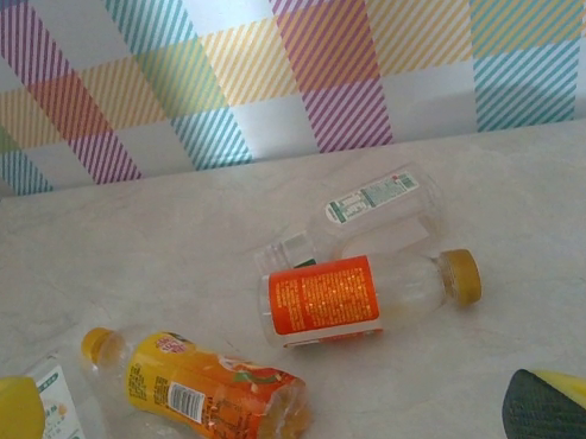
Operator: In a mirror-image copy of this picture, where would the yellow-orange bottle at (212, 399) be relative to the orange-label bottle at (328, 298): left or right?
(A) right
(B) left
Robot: A
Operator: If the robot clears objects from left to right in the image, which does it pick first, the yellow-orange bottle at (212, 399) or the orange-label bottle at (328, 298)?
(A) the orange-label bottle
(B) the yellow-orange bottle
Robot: B
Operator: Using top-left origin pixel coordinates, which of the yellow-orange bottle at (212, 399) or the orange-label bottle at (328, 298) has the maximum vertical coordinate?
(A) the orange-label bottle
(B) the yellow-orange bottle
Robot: B
